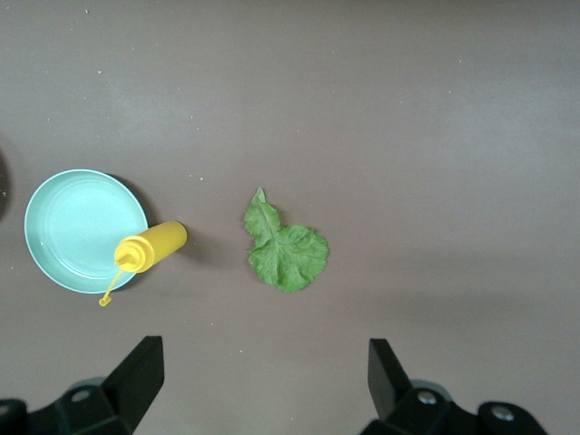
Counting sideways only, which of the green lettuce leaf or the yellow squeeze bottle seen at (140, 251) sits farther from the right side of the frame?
the yellow squeeze bottle
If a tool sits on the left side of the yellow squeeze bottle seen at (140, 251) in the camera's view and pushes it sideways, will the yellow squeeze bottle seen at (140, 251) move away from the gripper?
no
